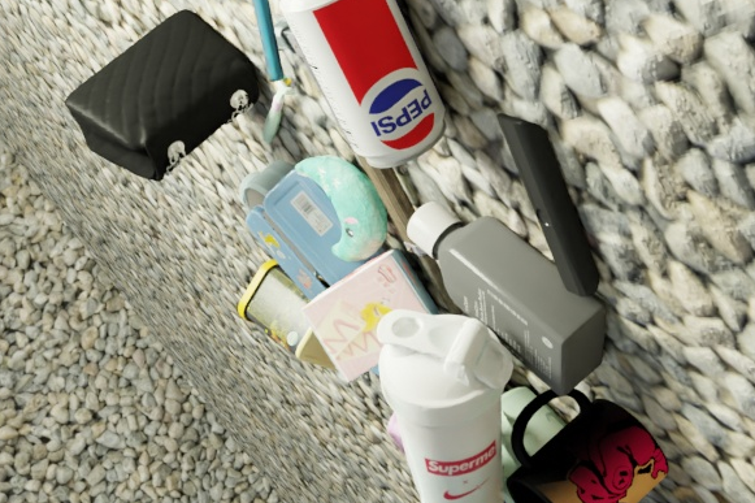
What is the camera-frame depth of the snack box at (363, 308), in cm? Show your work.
Edges: (321, 347), (418, 282)
Actual size across the view: about 10.4 cm
Size in the image = sqrt((418 - 321)^2 + (347 - 282)^2) = 117 px
Focal length: about 1190 px
Distance = focal length * actual size / size in the image = 1190 * 10.4 / 117 = 105.8 cm
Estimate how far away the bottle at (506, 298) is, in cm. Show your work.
Edges: (417, 208), (600, 363)
Actual size across the view: about 17.9 cm
Size in the image = sqrt((600 - 417)^2 + (363 - 208)^2) = 240 px
Distance = focal length * actual size / size in the image = 1190 * 17.9 / 240 = 88.8 cm
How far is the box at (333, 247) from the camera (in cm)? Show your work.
Edges: (343, 159), (343, 377)
Actual size across the view: about 20.9 cm
Size in the image = 377 - 159 = 218 px
Distance = focal length * actual size / size in the image = 1190 * 20.9 / 218 = 114.1 cm
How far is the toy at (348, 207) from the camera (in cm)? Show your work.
Edges: (317, 155), (364, 261)
Actual size across the view: about 10.3 cm
Size in the image = sqrt((364 - 317)^2 + (261 - 155)^2) = 116 px
Distance = focal length * actual size / size in the image = 1190 * 10.3 / 116 = 105.7 cm
